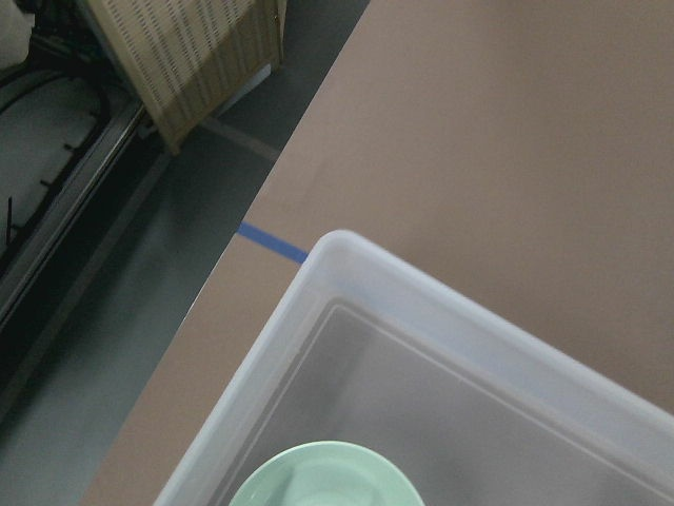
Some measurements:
Looking at this photo, is pixel 566,117 or pixel 379,294 farther from where the picture was taken?
A: pixel 379,294
B: pixel 566,117

B

For pixel 560,461 and pixel 11,445, which is farther from the camera?
A: pixel 11,445
B: pixel 560,461

A

From this vantage point, how far off is pixel 105,298?
A: 113.3 cm
B: 165.0 cm
C: 240.1 cm

A

What's the depth to pixel 216,479?
A: 61.9 cm
B: 32.1 cm
C: 119.4 cm

B

What's the spatial distance between pixel 105,298 and pixel 560,461?
A: 161.3 cm
B: 68.6 cm
C: 105.2 cm
D: 247.3 cm

C

Camera-to-pixel 67,193 range?
A: 20.8 cm
B: 106.9 cm
C: 35.9 cm
D: 61.9 cm

B

